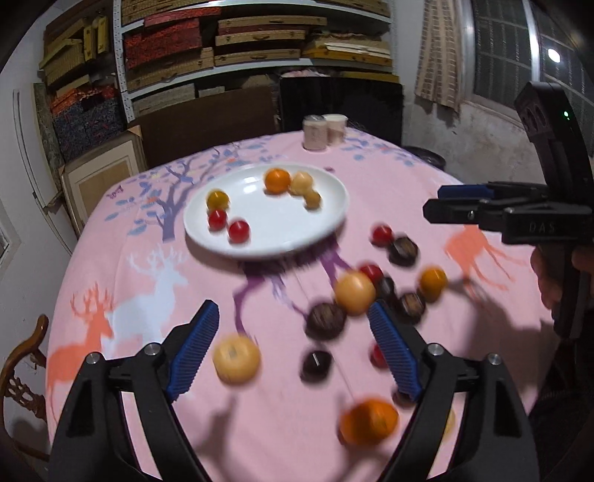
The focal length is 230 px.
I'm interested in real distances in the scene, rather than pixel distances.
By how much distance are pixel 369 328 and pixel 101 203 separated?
68.4 centimetres

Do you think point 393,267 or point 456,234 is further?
point 456,234

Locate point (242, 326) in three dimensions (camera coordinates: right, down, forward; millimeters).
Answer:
(-53, 86, 224)

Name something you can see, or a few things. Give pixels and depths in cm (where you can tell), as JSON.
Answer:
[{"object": "yellow tomato", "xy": [217, 199], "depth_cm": 34.8}, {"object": "white plate", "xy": [330, 219]}, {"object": "wooden chair", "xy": [25, 393]}]

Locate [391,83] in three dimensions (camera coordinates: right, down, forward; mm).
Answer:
(729, -1208, 1279)

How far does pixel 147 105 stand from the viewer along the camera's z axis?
96.8cm

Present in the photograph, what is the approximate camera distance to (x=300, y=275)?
0.273m

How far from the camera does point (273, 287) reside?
26.1 centimetres

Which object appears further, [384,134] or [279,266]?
[384,134]

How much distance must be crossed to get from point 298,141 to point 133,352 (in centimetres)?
64.9

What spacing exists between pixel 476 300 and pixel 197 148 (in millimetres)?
1442

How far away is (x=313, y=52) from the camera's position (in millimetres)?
1056

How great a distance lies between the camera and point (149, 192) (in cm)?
46.1

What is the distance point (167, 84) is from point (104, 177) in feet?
2.157

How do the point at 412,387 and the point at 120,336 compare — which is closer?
the point at 412,387

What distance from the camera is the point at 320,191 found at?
39.2 centimetres

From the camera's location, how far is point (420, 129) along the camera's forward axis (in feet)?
4.721

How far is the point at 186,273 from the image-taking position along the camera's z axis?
28.1cm
